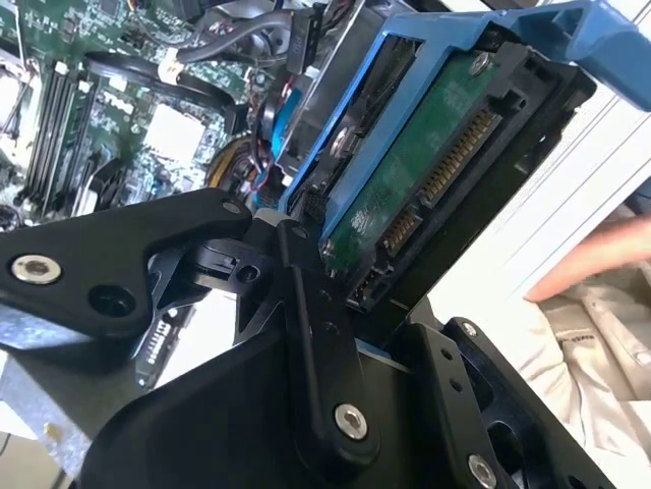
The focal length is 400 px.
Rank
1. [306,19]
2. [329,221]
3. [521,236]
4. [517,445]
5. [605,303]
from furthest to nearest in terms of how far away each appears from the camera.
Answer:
[605,303]
[521,236]
[306,19]
[329,221]
[517,445]

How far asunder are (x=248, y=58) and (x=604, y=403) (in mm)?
610

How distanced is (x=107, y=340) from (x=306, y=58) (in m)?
0.149

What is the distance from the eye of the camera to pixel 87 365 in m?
0.062

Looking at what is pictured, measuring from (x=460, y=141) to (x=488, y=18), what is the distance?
0.098 feet

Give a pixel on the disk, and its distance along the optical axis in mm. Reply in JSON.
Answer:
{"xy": [447, 173], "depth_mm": 94}

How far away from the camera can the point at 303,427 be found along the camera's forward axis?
0.206 feet

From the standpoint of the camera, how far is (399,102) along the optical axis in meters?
0.119

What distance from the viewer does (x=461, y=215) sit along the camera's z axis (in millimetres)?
94

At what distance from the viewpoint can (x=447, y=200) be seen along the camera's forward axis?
0.306ft

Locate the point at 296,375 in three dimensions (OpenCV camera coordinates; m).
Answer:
(-0.005, 0.023, 0.072)

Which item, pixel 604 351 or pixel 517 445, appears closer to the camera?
pixel 517 445

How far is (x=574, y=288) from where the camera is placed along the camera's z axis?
61.0 centimetres

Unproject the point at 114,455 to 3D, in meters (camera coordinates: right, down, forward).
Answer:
(-0.026, 0.027, 0.050)

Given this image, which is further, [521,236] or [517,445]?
[521,236]

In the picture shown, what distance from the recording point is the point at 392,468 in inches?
2.68

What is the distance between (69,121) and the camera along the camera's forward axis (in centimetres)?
34.9

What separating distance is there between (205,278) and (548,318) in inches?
25.13
